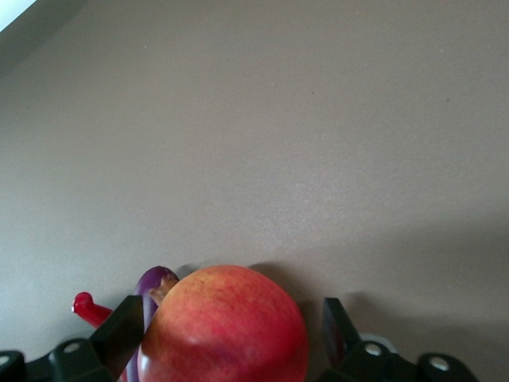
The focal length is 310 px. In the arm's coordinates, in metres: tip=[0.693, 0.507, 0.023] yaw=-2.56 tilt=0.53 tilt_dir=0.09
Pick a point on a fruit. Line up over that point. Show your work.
Fruit: pixel (227, 326)
Where the gripper would land: (236, 304)
Error right in the image ≈ 0.018 m (measured in the arm's xy plane; from this camera angle, the point appears left of the landing spot)
Error up in the image ≈ 0.002 m
Image right, in the arm's axes = (cos(yaw), sin(yaw)) = (cos(-2.56), sin(-2.56)) = (-0.836, -0.549)
Image up, in the arm's axes = (-sin(yaw), cos(yaw)) = (0.549, -0.836)
Move = error right × image right + error up × image up = 0.018 × (-0.836, -0.549) + 0.002 × (0.549, -0.836) = (-0.014, -0.012) m
New position = tip + move = (0.693, 0.507) + (-0.014, -0.012) = (0.679, 0.495) m
Length of the move = √((-0.014)² + (-0.012)²) = 0.018 m
Lined up to begin with (within 0.02 m)? 0.018 < 0.02, so yes
